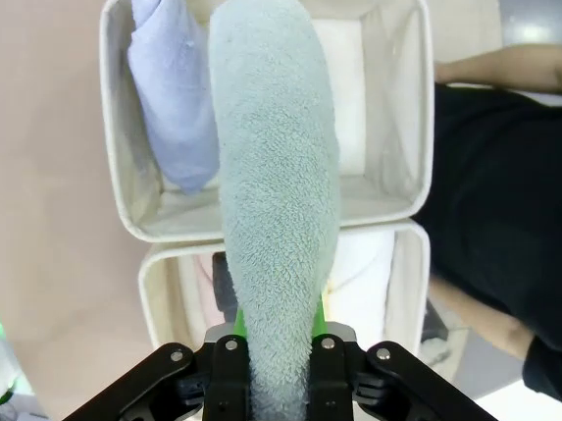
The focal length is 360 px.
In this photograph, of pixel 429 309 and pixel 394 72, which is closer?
pixel 394 72

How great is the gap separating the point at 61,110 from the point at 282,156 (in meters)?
0.379

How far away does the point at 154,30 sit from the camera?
21.0 centimetres

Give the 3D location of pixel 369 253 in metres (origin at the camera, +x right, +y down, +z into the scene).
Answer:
(0.099, 0.048, 0.391)

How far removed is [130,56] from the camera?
0.797ft

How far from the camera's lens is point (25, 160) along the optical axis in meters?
0.375

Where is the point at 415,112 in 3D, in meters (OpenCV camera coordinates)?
(0.128, -0.093, 0.316)

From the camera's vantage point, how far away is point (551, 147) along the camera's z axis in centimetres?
30.8

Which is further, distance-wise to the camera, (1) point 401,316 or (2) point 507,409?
(2) point 507,409

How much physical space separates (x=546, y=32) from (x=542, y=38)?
5.6 centimetres

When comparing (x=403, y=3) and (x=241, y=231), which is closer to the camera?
(x=241, y=231)

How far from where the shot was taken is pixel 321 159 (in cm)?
12.5

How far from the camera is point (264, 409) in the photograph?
9.2cm

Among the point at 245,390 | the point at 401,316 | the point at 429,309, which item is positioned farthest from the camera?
the point at 429,309

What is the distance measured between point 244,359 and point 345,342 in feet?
0.106

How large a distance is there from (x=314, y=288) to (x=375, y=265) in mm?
303

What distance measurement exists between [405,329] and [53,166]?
1.563 feet

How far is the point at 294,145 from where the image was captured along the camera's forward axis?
12.2cm

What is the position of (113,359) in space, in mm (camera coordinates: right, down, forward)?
(-258, 231, 477)

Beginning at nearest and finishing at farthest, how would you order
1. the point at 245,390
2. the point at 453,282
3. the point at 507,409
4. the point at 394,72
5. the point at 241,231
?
the point at 245,390, the point at 241,231, the point at 394,72, the point at 453,282, the point at 507,409

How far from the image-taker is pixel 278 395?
0.306 feet

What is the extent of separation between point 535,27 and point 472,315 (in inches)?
65.41

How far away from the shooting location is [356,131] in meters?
0.425
